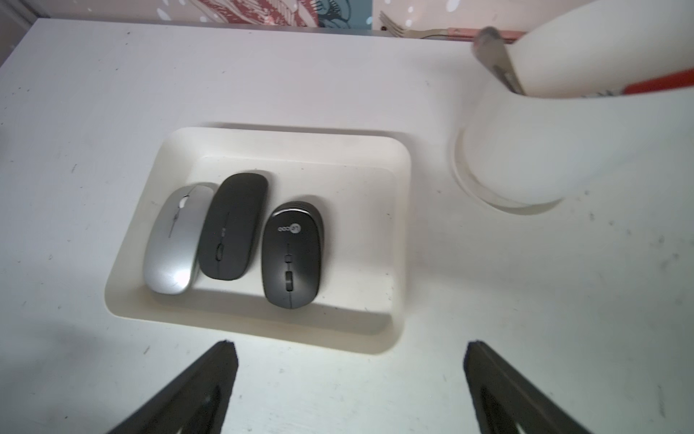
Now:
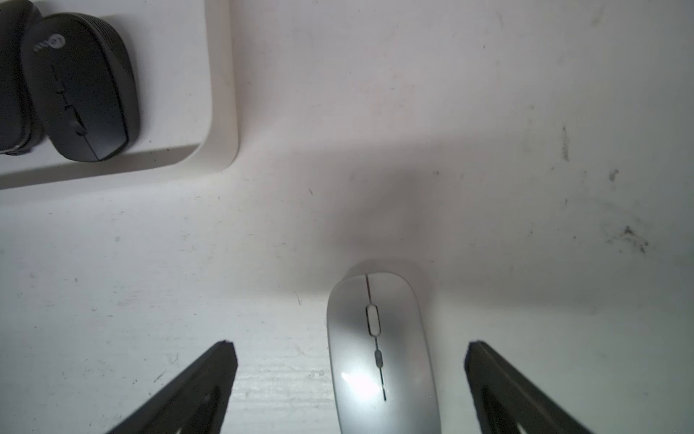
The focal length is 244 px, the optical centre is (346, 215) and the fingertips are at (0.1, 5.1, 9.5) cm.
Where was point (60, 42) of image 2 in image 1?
[297, 230]
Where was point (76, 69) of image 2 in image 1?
[300, 248]
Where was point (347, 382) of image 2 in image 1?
out of view
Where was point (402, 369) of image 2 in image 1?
out of view
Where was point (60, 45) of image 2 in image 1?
[296, 231]
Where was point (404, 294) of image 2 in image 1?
out of view
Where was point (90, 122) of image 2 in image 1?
[298, 284]
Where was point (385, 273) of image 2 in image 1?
out of view
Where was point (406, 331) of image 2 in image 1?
out of view
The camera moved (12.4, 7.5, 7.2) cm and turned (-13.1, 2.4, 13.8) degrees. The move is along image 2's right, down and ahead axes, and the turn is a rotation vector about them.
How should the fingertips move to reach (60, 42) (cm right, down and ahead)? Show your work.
Match in image 1: (297, 230)
Lens distortion: small
With the camera's turn undone = (297, 230) rotated by (13.1, -2.4, -13.8) degrees = (284, 187)
Shift in x = 284 − 60 = 224 px
Pixels from centre = 284 − 346 = -62 px
Depth = (focal length × move right − pixels from centre × move ahead) ÷ shift = (244 × 12.4 − (-62) × 7.2) ÷ 224 = (3025.6 − (-446.4)) ÷ 224 = 3472 ÷ 224 = 15.5 cm
Right of the camera ≈ -18.3 cm
Down from the camera ≈ -10.3 cm
Offset = (right, down, depth) − fingertips = (-18.3, -10.3, 15.5) − (0.1, 5.1, 9.5) = (-18.4, -15.4, 6.0) cm
Would closing now pinch that exact spot? no
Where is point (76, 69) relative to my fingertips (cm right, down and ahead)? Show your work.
Match in image 1: (300, 248)
Lens distortion: small
With the camera's turn undone = (300, 248) rotated by (13.1, -2.4, -13.8) degrees = (292, 204)
Shift in x = 292 − 76 = 216 px
Pixels from centre = 292 − 346 = -54 px
Depth = (focal length × move right − pixels from centre × move ahead) ÷ shift = (244 × 12.4 − (-54) × 7.2) ÷ 216 = (3025.6 − (-388.8)) ÷ 216 = 3414.4 ÷ 216 = 15.8 cm
Right of the camera ≈ -17.6 cm
Down from the camera ≈ -8.9 cm
Offset = (right, down, depth) − fingertips = (-17.6, -8.9, 15.8) − (0.1, 5.1, 9.5) = (-17.7, -14.0, 6.3) cm
Would closing now pinch that exact spot? no
